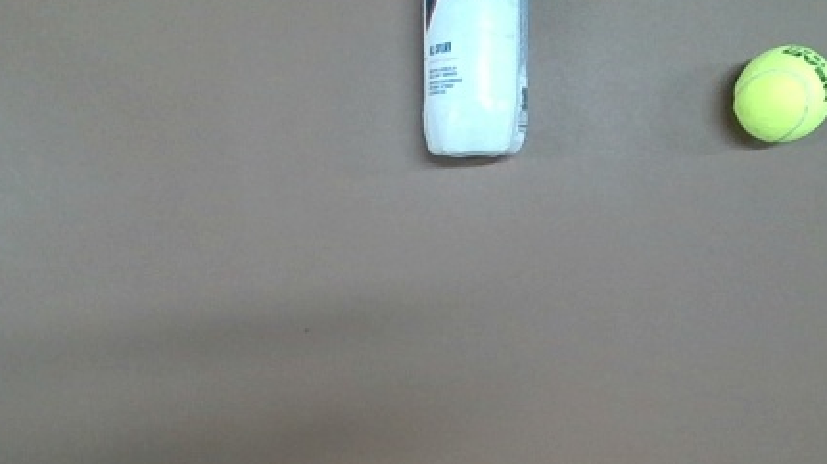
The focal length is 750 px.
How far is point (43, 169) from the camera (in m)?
0.59
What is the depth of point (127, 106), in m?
0.58
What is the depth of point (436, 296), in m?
0.60
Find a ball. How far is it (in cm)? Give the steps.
Location: (785, 89)
Opposite edges: (752, 61), (817, 126)
Span in the image = √((817 - 752)² + (126 - 61)²) = 92 px
Physical span ≈ 6.5 cm
Distance = focal length × physical span / span in the image = 750 × 6.5 / 92 = 53.0 cm
